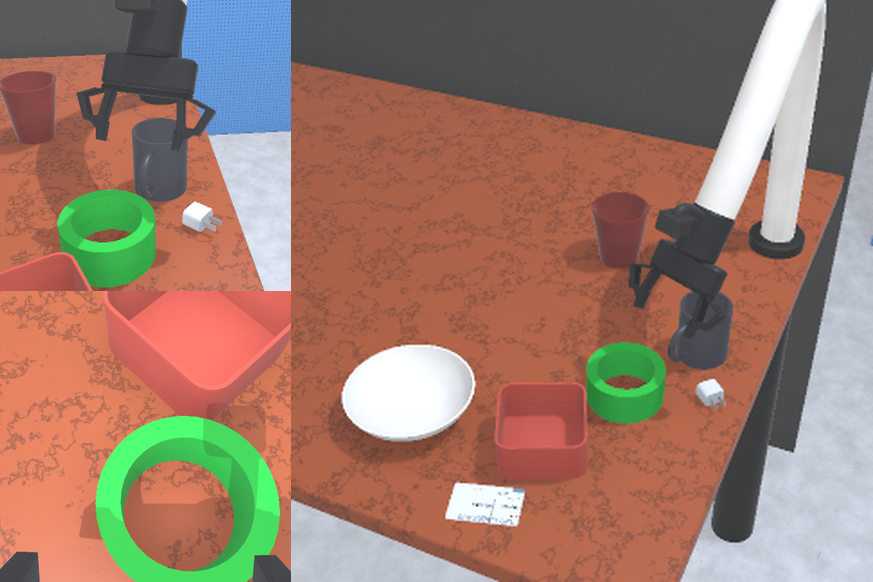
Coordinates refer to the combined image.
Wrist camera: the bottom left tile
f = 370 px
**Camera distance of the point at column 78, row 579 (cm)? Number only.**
23.7

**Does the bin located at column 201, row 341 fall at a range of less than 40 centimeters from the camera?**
Yes.

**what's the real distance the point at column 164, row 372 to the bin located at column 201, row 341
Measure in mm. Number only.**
71

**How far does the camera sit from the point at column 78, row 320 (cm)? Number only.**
30.8

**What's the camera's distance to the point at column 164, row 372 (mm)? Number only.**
247

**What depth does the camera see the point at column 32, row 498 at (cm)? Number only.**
25.5

